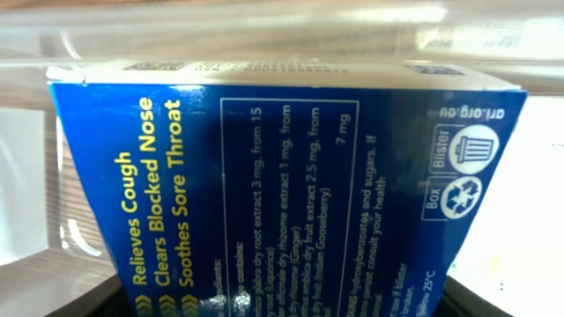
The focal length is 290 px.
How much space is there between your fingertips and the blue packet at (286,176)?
The gap is 5.5 cm.
